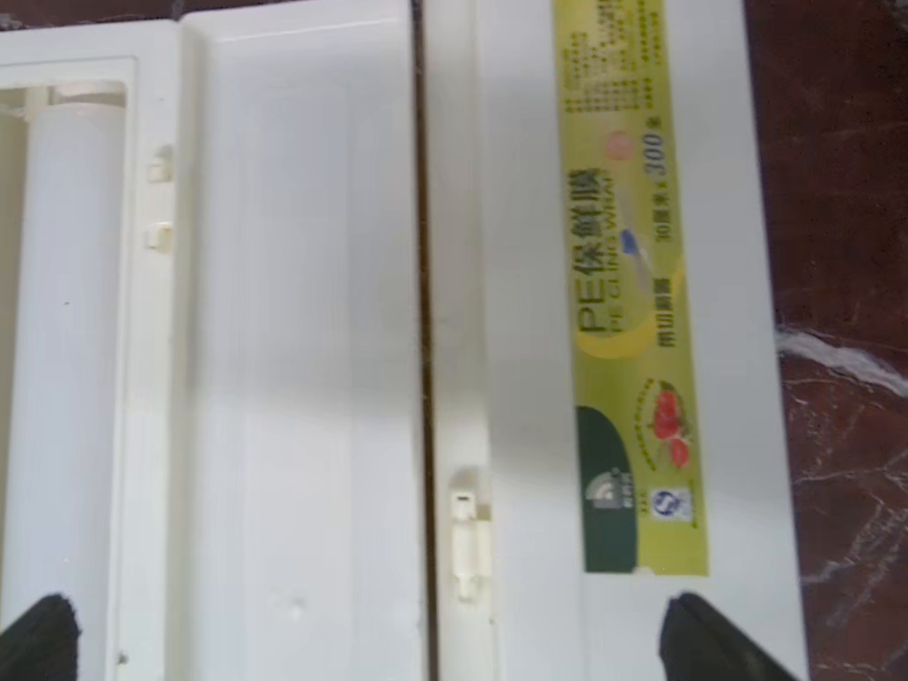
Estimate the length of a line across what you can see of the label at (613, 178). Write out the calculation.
Real span ≈ 3.2 cm
Endpoints: (561, 182), (680, 174)
Span in pixels = sqrt((680 - 561)^2 + (182 - 174)^2) = 119 px
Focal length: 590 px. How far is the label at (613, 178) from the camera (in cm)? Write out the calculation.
Depth = focal length * real span / span in pixels = 590 * 3.2 / 119 = 15.9 cm
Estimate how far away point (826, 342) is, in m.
0.236
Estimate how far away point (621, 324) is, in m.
0.159
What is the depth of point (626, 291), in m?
0.160
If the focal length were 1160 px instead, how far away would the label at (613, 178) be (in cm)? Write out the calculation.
Depth = focal length * real span / span in pixels = 1160 * 3.2 / 119 = 31.2 cm
